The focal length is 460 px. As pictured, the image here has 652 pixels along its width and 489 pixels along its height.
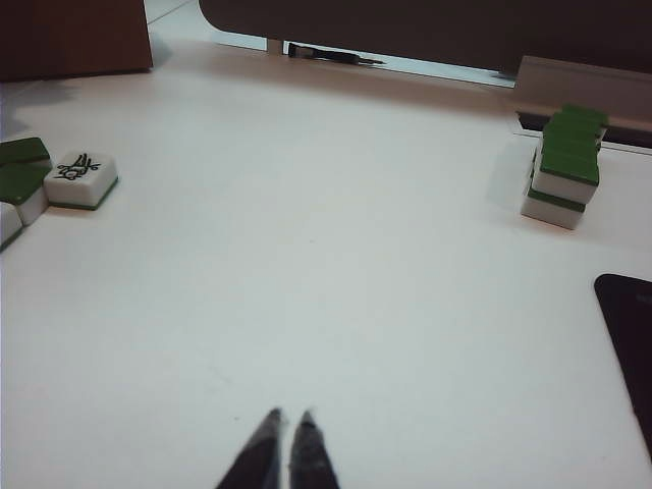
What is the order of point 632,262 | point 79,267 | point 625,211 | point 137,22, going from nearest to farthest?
point 79,267 < point 632,262 < point 625,211 < point 137,22

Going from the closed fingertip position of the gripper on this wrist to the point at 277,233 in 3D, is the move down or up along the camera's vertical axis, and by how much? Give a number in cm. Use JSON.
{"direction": "up", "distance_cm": 4.6}

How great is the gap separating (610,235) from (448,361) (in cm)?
21.1

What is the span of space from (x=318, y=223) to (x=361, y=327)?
0.338ft

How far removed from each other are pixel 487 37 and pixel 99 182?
491 mm

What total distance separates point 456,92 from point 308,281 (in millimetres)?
416

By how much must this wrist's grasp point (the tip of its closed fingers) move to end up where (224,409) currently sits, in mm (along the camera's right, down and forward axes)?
(-43, 40, 126)

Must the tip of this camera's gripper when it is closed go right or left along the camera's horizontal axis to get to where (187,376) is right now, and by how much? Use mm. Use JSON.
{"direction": "left", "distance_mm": 64}

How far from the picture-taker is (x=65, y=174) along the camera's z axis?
321 millimetres

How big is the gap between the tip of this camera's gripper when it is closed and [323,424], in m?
0.13

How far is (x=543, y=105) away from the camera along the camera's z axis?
591mm

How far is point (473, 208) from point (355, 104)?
0.719 ft

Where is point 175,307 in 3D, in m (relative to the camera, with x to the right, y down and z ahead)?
(-0.091, 0.035, 0.267)

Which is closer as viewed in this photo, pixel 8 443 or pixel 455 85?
pixel 8 443

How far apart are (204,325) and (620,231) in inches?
13.19

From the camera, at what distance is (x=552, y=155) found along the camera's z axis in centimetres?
37.6

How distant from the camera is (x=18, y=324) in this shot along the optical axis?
0.25m

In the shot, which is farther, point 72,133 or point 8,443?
point 72,133

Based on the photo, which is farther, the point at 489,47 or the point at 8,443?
the point at 489,47

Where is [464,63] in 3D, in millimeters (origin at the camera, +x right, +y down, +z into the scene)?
(170, -239, 610)

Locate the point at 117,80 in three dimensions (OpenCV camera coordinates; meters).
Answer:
(-0.240, -0.182, 0.514)

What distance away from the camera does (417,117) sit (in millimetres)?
523

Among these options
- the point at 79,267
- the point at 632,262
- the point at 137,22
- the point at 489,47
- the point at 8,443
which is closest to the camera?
the point at 8,443

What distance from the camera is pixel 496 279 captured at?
12.44 inches

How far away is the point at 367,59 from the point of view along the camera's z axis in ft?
2.13

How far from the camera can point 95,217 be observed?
12.72 inches

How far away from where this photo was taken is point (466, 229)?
360mm
